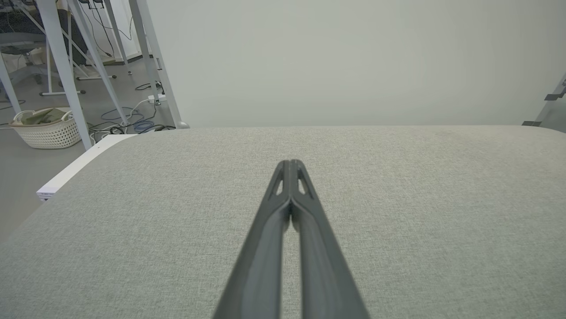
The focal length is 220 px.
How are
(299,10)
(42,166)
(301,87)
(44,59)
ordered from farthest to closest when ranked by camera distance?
(44,59), (42,166), (301,87), (299,10)

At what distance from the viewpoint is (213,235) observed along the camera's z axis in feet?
0.812

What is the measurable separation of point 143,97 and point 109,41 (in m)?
1.203

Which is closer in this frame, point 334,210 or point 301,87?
point 334,210

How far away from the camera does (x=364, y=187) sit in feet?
0.991

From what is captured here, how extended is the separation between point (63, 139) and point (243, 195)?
1326 millimetres

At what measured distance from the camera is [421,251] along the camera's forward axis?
22.5cm

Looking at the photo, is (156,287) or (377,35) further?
(377,35)

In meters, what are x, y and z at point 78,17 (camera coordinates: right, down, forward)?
(-1.008, -0.664, 1.007)

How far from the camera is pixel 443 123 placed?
684mm

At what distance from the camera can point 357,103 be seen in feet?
2.198

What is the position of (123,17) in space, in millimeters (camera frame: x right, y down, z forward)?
(-1735, -1463, 2270)

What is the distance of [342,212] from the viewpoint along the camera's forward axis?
0.877 ft

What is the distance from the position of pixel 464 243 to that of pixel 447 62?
0.557 meters

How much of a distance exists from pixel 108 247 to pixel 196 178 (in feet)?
0.431

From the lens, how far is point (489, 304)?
0.184m

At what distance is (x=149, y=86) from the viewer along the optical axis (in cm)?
192.5

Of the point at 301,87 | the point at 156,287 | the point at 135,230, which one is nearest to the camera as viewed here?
the point at 156,287

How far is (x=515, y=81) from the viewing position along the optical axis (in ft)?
1.936

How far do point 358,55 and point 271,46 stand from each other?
241 millimetres

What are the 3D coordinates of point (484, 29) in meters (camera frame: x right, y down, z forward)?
(0.521, -0.313, 0.526)

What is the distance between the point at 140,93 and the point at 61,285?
195.3 cm

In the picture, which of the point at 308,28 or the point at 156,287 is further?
the point at 308,28
